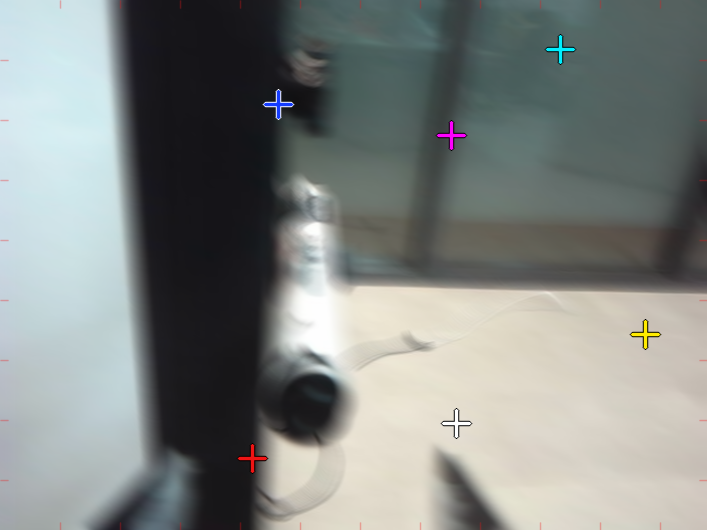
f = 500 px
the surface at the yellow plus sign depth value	6ft.
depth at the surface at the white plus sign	4ft.
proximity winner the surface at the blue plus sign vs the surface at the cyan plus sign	The surface at the blue plus sign.
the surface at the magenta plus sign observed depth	5ft.
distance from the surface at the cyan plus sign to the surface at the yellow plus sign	3ft.
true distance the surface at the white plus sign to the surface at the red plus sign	4ft.
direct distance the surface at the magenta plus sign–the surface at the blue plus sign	5ft.
